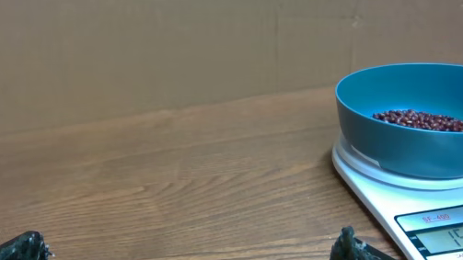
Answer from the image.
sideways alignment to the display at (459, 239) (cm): 22.3 to the right
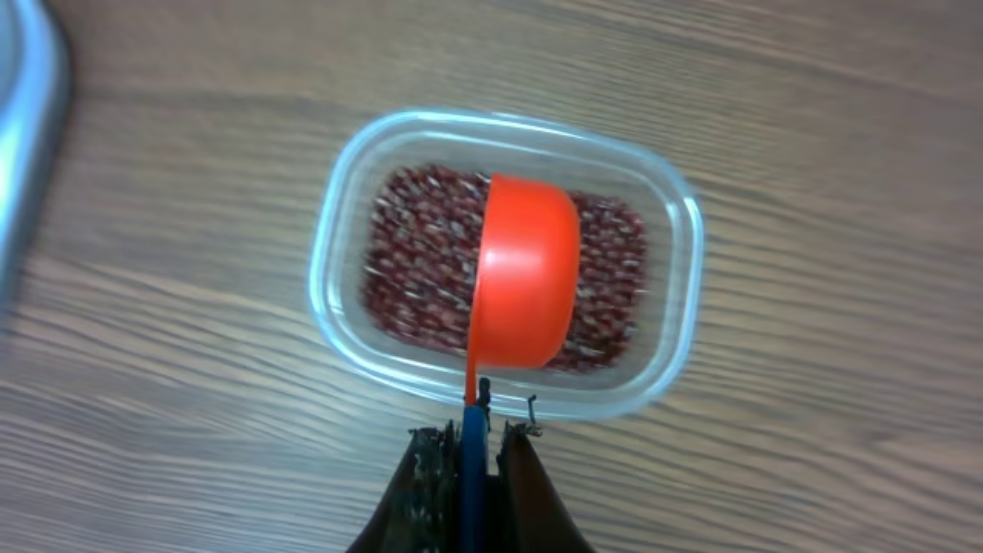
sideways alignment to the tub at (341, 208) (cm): 6.1 to the left
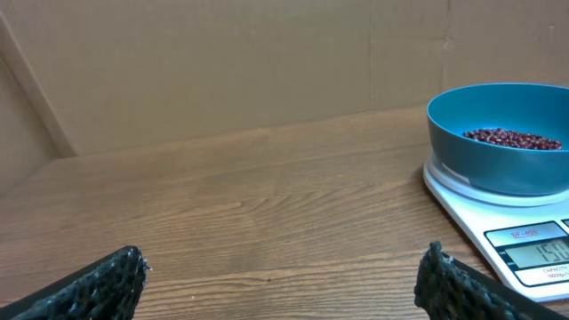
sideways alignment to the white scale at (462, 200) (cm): 18.9 to the right
